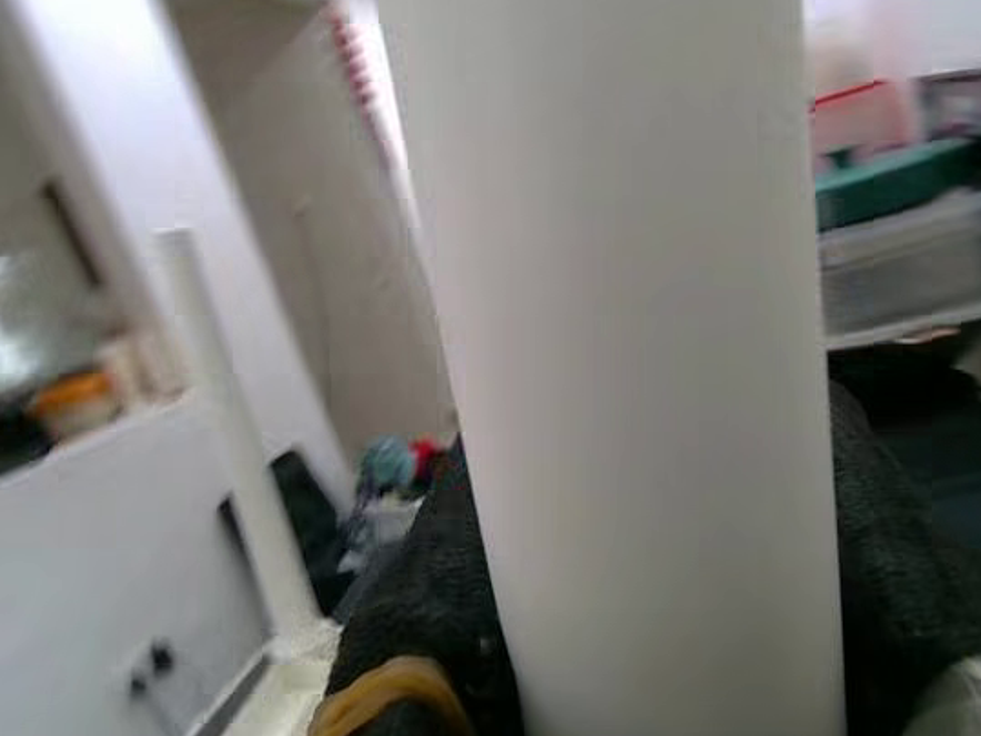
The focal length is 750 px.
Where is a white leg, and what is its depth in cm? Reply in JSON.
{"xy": [628, 385], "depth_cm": 6.2}
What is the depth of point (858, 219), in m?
0.868
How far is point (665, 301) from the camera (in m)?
0.064
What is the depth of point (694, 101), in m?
0.064
